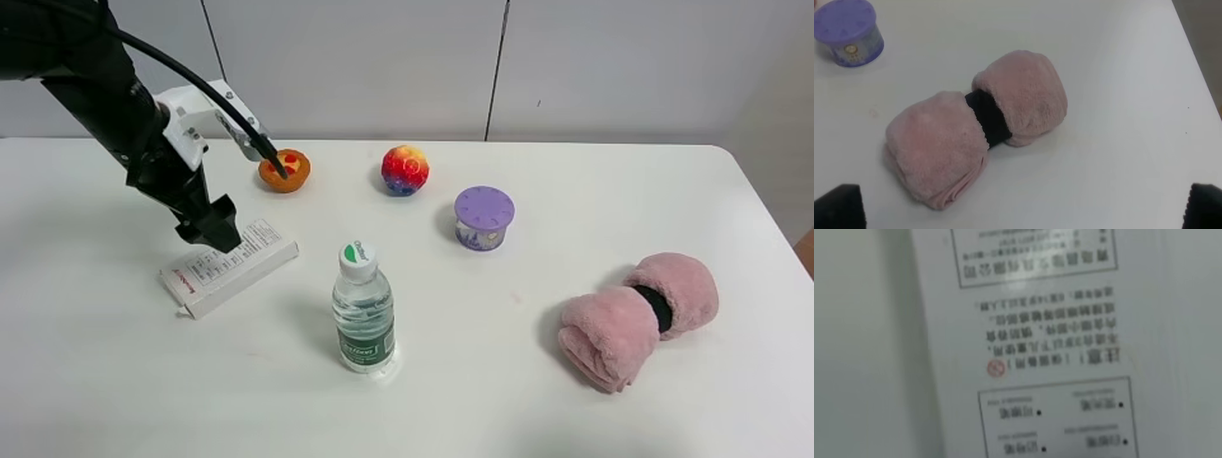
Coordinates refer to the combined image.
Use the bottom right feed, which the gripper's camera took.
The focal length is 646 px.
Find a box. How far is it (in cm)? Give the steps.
Location: (1054, 420)
Edges: (942, 414), (1175, 380)
Size in the image = √((1175 − 942)² + (414 − 380)²) = 235 px
Physical size ≈ 7.3 cm
Depth = focal length × physical size ÷ size in the image = 646 × 7.3 ÷ 235 = 20.1 cm
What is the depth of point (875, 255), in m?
0.24
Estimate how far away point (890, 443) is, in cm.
24.7
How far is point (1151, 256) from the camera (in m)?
0.19
